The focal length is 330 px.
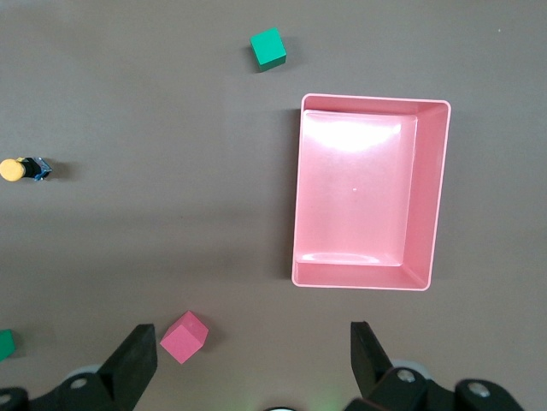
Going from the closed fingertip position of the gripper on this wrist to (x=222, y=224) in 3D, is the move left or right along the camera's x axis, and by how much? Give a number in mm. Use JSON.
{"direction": "left", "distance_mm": 94}

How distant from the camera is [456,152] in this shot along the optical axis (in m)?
0.63

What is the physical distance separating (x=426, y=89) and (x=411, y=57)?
0.06 m

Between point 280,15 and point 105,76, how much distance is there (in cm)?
34.3

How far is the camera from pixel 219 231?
2.158 feet

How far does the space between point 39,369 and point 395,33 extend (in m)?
0.99

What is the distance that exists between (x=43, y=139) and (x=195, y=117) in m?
0.30

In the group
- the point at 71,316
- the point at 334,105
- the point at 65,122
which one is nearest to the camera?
the point at 334,105

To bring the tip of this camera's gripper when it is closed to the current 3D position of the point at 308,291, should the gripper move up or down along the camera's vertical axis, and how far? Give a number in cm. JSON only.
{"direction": "down", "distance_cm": 11.4}

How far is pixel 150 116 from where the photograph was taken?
62.3cm

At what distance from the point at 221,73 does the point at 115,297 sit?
49.6cm

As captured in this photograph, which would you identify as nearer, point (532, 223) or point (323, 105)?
point (323, 105)

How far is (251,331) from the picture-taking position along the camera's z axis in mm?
691

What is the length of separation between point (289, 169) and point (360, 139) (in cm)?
14.7

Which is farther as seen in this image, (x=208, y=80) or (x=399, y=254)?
(x=399, y=254)

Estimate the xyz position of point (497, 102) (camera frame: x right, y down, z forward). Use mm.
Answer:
(421, -198, 620)

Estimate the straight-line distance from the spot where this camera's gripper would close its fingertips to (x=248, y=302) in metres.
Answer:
0.54

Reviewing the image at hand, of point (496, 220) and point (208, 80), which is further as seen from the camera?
point (496, 220)

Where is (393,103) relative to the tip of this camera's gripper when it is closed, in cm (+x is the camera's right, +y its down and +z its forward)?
(20.8, -23.2, 38.6)

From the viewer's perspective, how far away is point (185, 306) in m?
0.68

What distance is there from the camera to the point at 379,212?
65.0 cm

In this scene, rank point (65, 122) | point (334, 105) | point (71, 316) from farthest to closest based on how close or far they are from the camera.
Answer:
point (71, 316)
point (65, 122)
point (334, 105)

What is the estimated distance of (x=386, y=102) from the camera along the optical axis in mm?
545

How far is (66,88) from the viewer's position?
61.4cm

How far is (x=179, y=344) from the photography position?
24.61 inches

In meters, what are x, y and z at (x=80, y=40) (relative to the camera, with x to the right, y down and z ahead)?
(-0.357, -0.305, 0.601)

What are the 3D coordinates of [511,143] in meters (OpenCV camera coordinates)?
(0.455, -0.122, 0.631)
